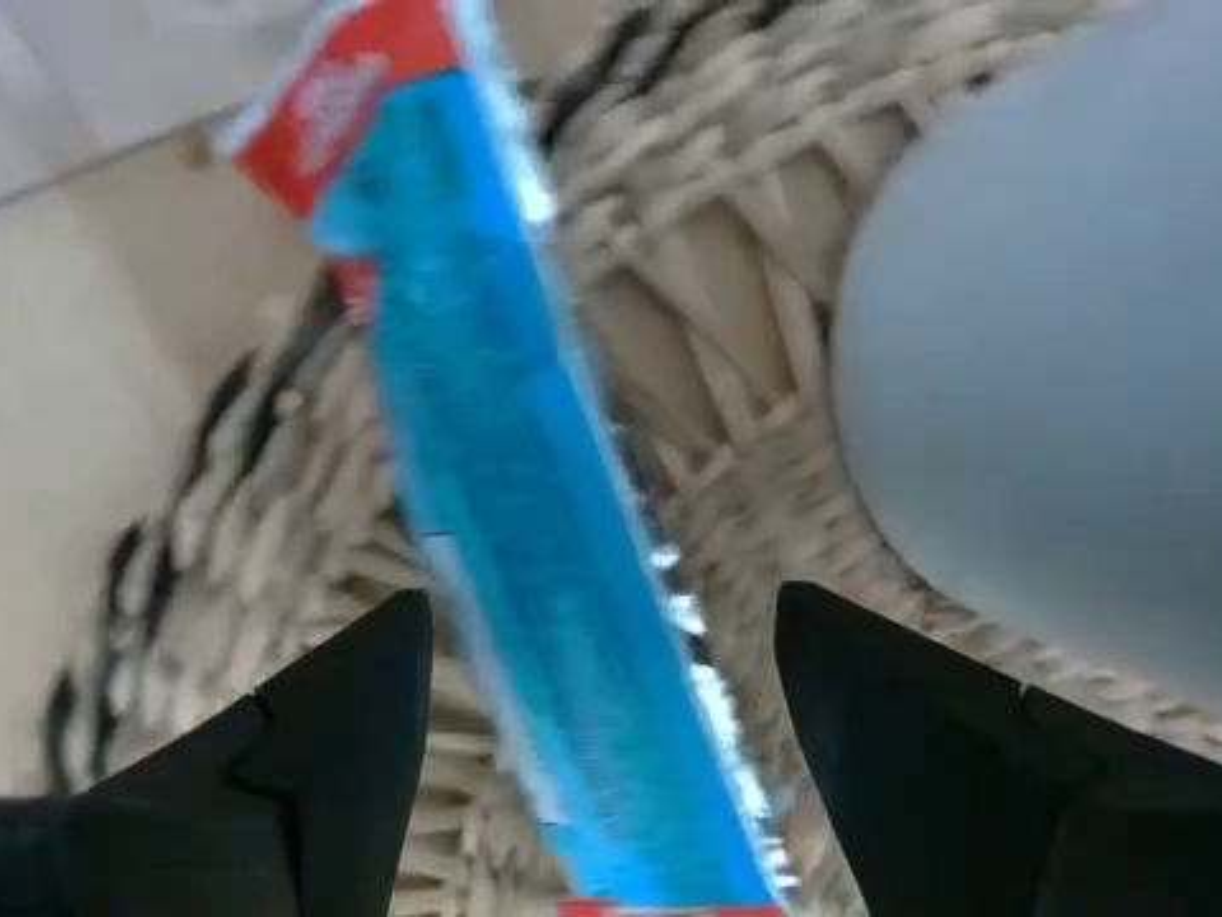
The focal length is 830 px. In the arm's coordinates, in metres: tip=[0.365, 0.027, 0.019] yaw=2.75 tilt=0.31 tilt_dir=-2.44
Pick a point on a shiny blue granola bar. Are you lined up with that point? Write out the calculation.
Shiny blue granola bar: pixel (518, 510)
Spot straight below the gripper: (599, 610)
Offset right in the picture ≈ -0.013 m
Offset up in the picture ≈ 0.015 m
Picture right, in the arm's axes = (cos(yaw), sin(yaw)) = (cos(2.75), sin(2.75)) = (-0.924, 0.382)
Picture up, in the arm's axes = (-sin(yaw), cos(yaw)) = (-0.382, -0.924)
Move = offset right · picture right + offset up · picture up = -0.013 · (-0.924, 0.382) + 0.015 · (-0.382, -0.924) = (0.006, -0.019) m
New position = tip + move = (0.365, 0.027) + (0.006, -0.019) = (0.371, 0.008) m
Distance to move = √(0.006² + (-0.019)²) = 0.01992 m
Lined up (within 0.02 m)? 0.01992 < 0.02, so yes
